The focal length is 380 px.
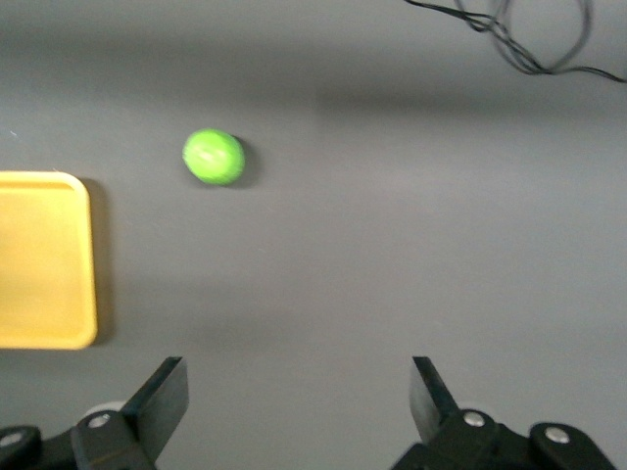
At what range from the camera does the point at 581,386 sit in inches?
23.29

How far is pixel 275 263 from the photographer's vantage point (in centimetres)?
57.6

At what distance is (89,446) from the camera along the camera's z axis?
9.5cm

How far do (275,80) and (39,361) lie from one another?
0.580 metres

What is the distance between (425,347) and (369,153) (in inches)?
12.20

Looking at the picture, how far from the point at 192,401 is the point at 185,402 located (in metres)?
0.523

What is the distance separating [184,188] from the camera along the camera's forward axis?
564 millimetres

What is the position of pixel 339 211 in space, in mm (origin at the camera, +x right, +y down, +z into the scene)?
(35, -36, 564)

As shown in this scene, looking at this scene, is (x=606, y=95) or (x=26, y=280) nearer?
(x=606, y=95)

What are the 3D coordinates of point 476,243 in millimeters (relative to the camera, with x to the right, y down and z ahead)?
(240, 10, 565)

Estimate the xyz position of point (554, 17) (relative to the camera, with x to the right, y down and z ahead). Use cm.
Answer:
(33.2, -30.5, 52.2)

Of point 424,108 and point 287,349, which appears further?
point 287,349

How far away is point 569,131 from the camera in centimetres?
54.1

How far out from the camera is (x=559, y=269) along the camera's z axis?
22.35 inches

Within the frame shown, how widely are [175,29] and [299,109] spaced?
0.682 feet

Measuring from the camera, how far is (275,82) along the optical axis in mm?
542

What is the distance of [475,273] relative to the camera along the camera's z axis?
57.1 cm

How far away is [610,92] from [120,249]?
29.65 inches

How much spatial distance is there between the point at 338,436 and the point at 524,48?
2.126 feet

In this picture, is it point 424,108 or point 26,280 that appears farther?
point 26,280

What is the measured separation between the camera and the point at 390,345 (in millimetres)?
589
